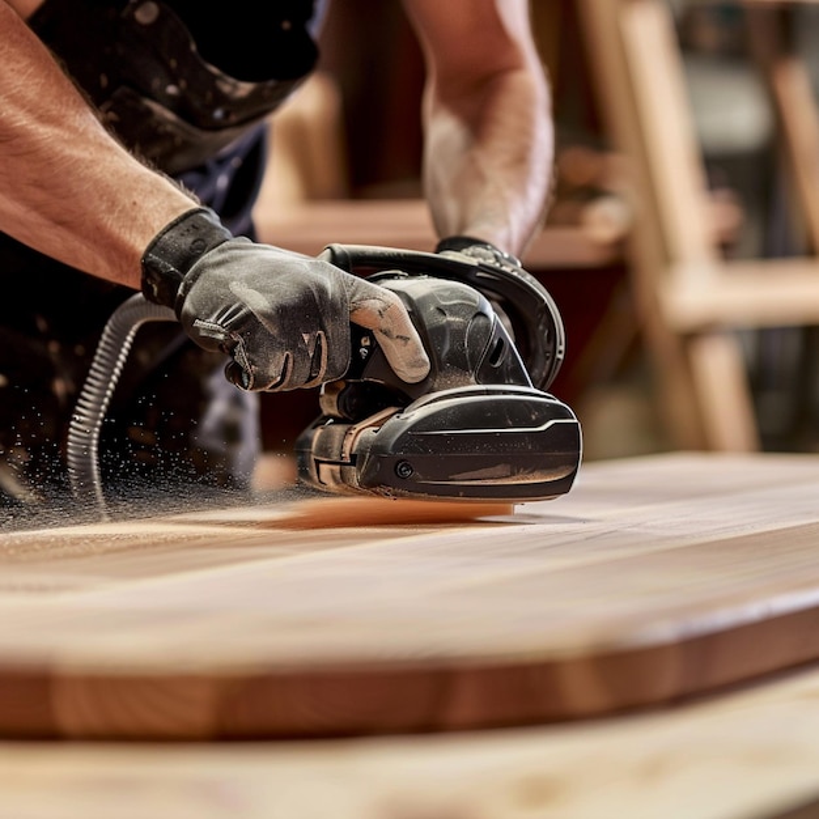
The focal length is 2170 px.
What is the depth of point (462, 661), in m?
1.07
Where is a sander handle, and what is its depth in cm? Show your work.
Location: (489, 283)
Edge pixels: (327, 246), (563, 335)
Span in the image = sqrt((563 - 327)^2 + (335 - 246)^2) = 252 px
True span: about 18.1 cm
Depth = focal length * true span / span in the image = 2170 * 18.1 / 252 = 155.9 cm
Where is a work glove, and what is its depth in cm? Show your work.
Location: (272, 308)
Edge pixels: (144, 258), (427, 365)
Span in the image = sqrt((427 - 144)^2 + (365 - 258)^2) = 303 px
True span: about 19.4 cm
Depth = focal length * true span / span in the image = 2170 * 19.4 / 303 = 138.9 cm
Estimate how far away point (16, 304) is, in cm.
175.6
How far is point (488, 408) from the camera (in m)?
1.45
